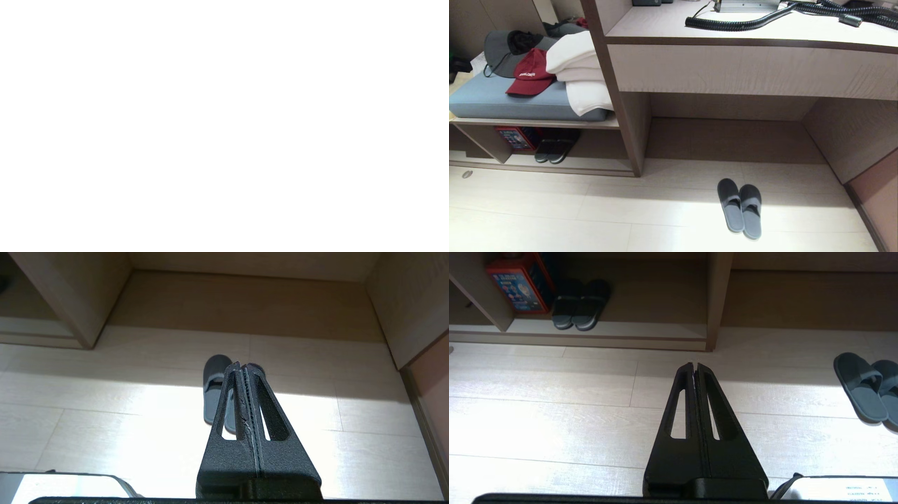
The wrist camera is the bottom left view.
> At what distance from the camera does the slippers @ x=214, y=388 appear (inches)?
30.4
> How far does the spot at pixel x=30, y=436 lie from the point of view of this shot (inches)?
27.8
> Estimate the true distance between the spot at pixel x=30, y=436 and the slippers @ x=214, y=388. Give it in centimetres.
60.0
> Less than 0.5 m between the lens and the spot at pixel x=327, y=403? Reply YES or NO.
NO
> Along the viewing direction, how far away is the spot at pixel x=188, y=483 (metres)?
0.640
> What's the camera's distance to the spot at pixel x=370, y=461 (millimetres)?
669
